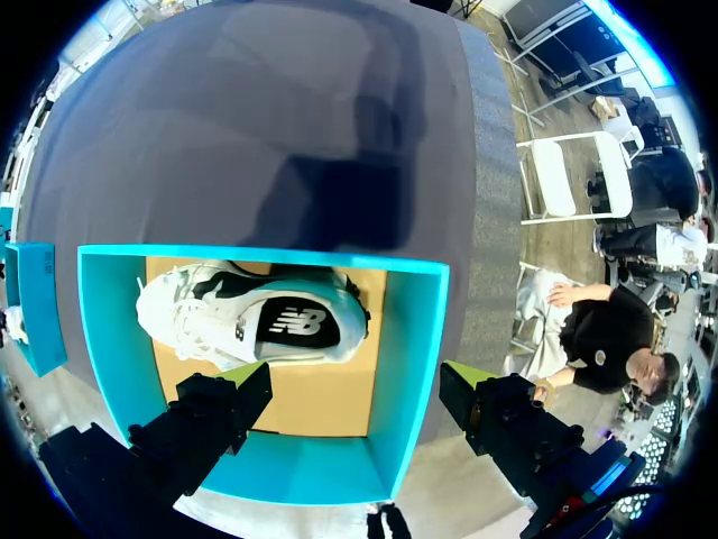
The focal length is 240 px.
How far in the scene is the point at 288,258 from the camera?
0.507 feet

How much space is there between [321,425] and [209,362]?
0.635 ft

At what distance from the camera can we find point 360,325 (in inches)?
7.66

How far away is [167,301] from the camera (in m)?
0.186

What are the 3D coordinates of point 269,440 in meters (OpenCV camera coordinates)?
(-0.136, 0.257, 0.284)

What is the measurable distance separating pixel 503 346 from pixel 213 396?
17.49 inches

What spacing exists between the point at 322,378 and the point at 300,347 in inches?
4.87

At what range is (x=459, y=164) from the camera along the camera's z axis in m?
0.314

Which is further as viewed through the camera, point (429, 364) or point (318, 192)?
point (318, 192)

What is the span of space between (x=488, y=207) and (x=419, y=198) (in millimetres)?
129

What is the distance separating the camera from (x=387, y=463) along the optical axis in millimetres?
228

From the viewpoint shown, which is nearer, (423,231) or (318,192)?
(318,192)

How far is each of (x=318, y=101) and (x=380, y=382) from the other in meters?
0.400

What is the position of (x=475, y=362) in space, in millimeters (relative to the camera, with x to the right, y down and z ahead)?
(202, 150, 353)

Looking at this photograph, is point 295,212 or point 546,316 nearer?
point 295,212

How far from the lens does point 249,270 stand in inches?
10.88

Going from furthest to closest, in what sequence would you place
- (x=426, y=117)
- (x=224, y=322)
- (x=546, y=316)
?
(x=546, y=316), (x=426, y=117), (x=224, y=322)

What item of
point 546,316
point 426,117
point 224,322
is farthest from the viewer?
point 546,316

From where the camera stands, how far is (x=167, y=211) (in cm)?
24.9

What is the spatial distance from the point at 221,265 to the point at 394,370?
22.6 centimetres

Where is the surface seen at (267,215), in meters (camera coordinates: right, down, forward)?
(-0.113, -0.075, 0.277)

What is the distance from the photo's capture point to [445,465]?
380 millimetres

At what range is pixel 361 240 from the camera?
0.301 metres
